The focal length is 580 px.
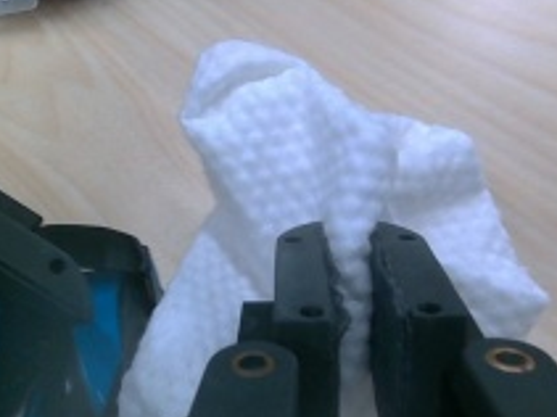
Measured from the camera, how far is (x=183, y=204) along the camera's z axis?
0.171 meters

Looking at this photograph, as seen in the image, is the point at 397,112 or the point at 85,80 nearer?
the point at 397,112

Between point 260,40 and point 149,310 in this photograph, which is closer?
point 149,310

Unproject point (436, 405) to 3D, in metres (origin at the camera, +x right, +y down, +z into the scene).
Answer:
(0.020, 0.024, 0.069)

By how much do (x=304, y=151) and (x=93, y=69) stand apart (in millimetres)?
145

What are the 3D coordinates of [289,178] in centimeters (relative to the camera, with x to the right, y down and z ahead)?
(0.2, -0.5, 9.6)

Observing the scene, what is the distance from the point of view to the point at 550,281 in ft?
0.451

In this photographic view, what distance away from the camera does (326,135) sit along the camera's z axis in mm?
94

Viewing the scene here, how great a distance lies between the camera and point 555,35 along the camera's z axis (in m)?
0.186

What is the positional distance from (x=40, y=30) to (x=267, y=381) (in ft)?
0.715

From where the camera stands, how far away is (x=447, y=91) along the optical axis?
180 millimetres

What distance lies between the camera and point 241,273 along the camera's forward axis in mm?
104

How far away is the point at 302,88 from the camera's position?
0.099 m

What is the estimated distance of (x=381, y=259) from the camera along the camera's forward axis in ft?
0.266

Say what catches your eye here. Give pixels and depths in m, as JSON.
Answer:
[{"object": "white wipe", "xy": [318, 172], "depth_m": 0.093}]

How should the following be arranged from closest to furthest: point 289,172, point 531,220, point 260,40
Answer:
point 289,172, point 531,220, point 260,40

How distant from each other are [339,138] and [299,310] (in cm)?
3.1

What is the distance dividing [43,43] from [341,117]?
0.585 feet
